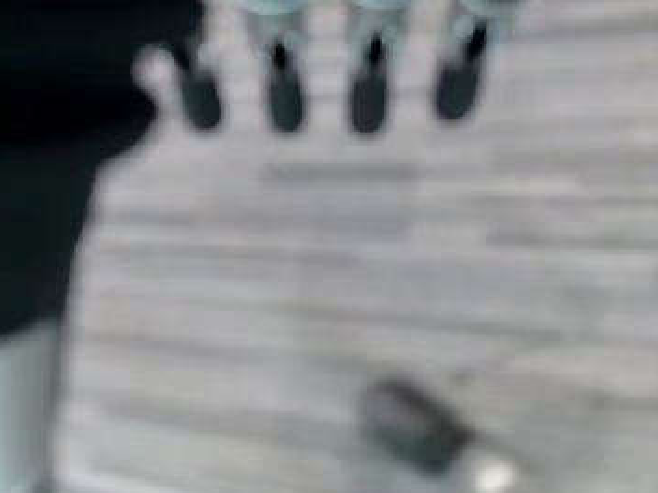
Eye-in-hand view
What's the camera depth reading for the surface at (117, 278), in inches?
31
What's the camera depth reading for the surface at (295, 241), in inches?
28
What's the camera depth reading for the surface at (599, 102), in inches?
25
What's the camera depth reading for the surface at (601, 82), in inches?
25
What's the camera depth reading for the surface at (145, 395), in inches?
28
